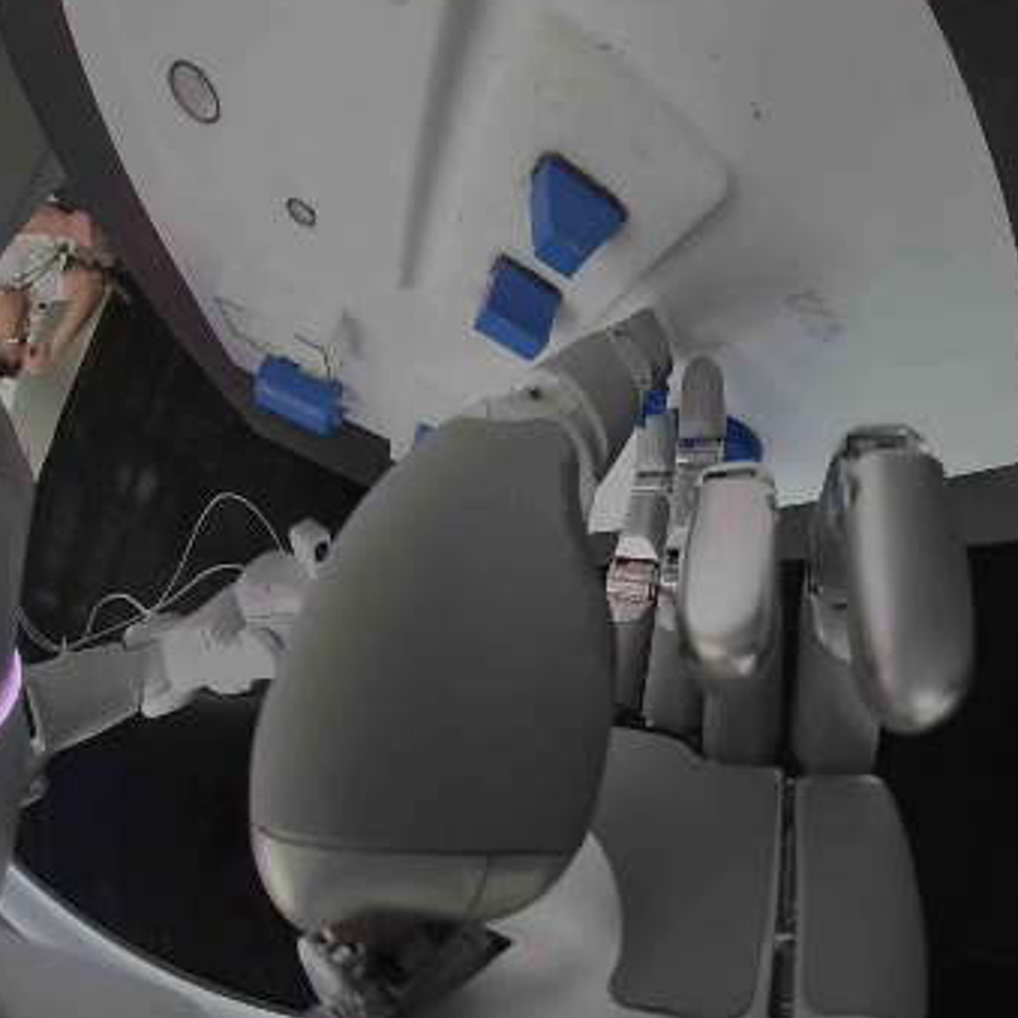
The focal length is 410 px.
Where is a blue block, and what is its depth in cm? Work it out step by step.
Pixel: (572, 214)
Edge pixels: (532, 185), (594, 247)
Apparent size = sqrt((594 - 532)^2 + (247 - 185)^2) = 88 px
Real size: about 1.9 cm
Distance = focal length * real size / apparent size = 410 * 1.9 / 88 = 8.9 cm
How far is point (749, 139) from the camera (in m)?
0.073
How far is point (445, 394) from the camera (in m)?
0.229
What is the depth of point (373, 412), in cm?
29.3
